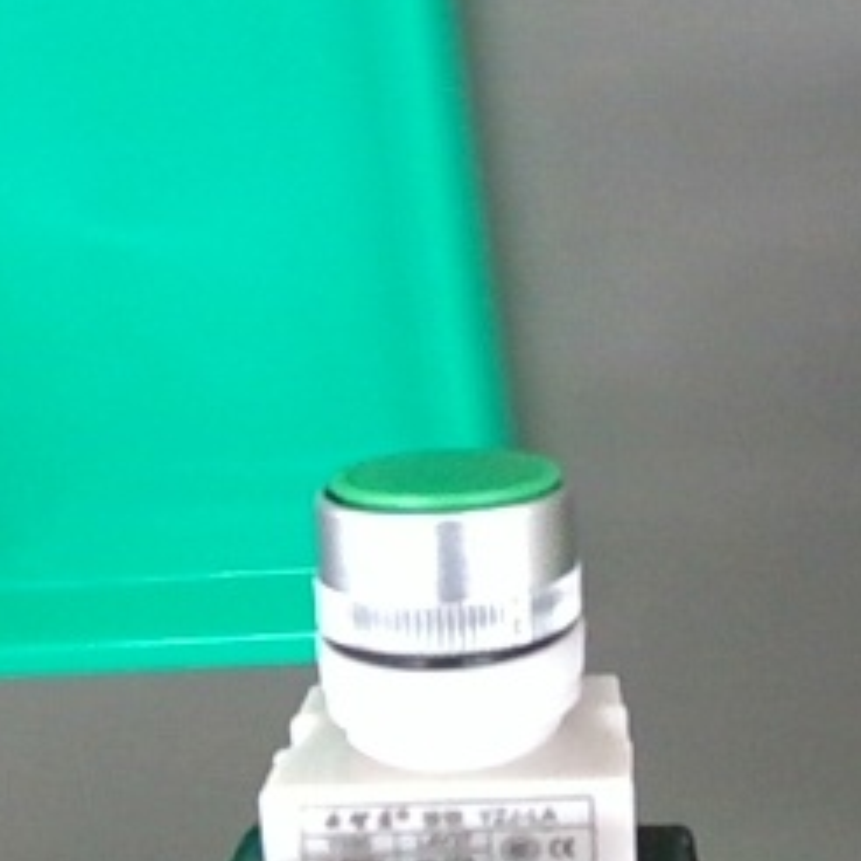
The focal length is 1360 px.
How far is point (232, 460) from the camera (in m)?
0.511
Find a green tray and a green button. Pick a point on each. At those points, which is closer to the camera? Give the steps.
Green tray: pixel (22, 12), depth: about 44.2 cm
Green button: pixel (418, 484), depth: about 14.7 cm
Comparison: 14.7 < 44.2
Answer: green button
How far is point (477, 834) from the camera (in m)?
0.136
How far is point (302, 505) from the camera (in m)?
0.518
